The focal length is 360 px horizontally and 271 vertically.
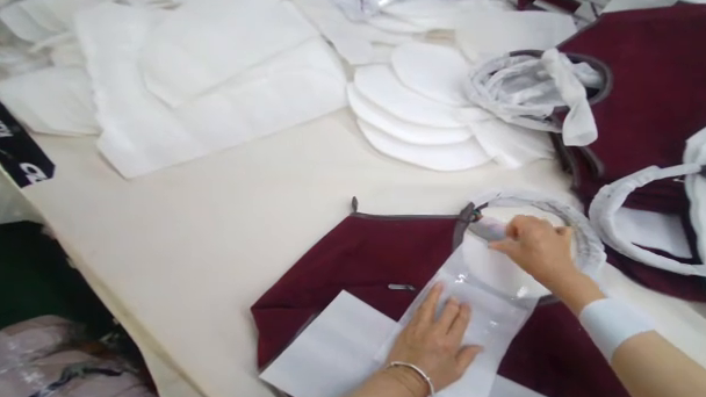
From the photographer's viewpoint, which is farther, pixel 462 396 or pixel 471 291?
pixel 471 291

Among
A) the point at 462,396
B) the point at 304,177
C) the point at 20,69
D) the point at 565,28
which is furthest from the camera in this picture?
the point at 565,28

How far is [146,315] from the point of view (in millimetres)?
493

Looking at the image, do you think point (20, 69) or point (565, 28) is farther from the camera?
point (565, 28)

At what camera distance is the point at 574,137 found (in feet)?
1.726

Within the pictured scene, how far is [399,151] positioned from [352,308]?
36.1 centimetres

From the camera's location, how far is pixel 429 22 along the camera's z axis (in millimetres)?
838

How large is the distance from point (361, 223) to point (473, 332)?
24.5cm

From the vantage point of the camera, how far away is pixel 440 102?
27.18 inches

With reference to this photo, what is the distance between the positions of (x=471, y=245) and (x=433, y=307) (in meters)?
0.132

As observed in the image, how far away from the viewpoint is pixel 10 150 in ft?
2.013

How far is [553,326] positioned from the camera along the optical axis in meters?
0.454

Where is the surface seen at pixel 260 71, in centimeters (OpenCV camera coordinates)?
(-15.4, -29.0, 65.6)

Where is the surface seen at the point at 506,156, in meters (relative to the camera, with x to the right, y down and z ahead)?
(0.287, -0.103, 0.644)

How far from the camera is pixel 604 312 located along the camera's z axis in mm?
330

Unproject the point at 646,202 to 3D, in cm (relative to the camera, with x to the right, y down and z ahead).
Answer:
(51.1, 0.9, 57.0)

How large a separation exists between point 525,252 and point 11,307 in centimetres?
154.8

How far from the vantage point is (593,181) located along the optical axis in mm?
576

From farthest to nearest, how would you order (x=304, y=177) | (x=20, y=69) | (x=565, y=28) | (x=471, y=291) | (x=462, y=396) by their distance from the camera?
(x=565, y=28) → (x=20, y=69) → (x=304, y=177) → (x=471, y=291) → (x=462, y=396)

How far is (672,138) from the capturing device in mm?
539

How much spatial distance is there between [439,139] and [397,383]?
0.496 m

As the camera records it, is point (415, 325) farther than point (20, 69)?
No

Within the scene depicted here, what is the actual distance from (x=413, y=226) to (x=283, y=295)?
0.698ft
